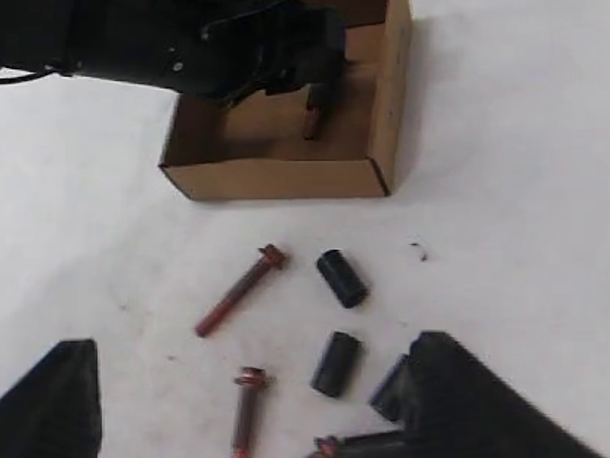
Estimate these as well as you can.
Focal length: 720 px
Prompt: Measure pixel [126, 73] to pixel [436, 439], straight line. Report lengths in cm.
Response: about 31 cm

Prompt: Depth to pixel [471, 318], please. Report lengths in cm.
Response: about 43 cm

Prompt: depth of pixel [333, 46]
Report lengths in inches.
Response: about 18 in

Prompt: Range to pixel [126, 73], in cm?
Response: about 38 cm

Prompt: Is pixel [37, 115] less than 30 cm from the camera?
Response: no

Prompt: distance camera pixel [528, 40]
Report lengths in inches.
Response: about 20 in

